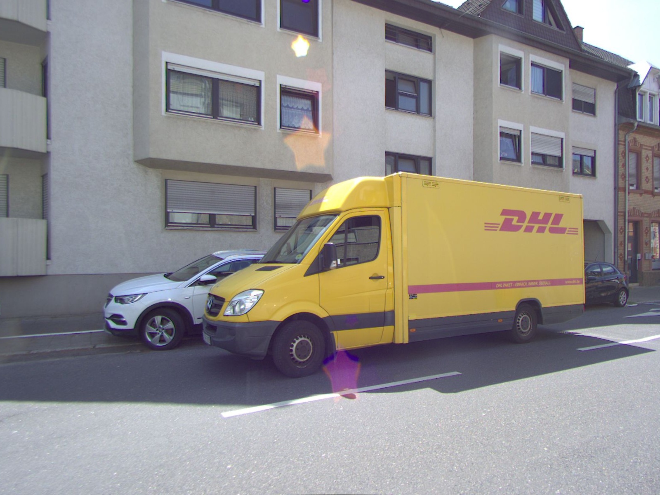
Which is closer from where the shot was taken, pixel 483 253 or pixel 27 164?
pixel 483 253

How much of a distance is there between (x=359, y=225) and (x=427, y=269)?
220 centimetres

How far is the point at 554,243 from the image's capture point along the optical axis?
7507 mm

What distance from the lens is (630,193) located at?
19920 millimetres

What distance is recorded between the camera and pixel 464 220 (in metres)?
6.46

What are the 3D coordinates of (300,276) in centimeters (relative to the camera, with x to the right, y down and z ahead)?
(-37, 35, 519)

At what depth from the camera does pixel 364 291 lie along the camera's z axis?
18.3 ft

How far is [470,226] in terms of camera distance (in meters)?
6.52

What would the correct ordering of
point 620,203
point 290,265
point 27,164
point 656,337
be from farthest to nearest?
point 620,203 → point 27,164 → point 656,337 → point 290,265

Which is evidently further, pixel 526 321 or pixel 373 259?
pixel 526 321

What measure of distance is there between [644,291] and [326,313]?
1790 cm

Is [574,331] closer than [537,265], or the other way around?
[537,265]

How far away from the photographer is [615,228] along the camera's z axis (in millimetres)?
19326

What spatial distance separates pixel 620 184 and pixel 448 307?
18421 millimetres

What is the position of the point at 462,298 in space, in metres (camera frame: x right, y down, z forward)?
(2.11, 0.78, 6.38)

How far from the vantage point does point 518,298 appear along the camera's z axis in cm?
702

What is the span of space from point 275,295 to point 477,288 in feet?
11.2

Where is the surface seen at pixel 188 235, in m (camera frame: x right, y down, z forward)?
(-3.83, -0.30, 11.15)

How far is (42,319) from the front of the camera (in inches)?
374

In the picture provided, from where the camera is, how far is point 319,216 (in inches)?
228

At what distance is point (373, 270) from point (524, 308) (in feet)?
10.8

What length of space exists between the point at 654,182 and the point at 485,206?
20.7m

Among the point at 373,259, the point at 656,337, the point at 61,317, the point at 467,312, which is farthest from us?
the point at 61,317
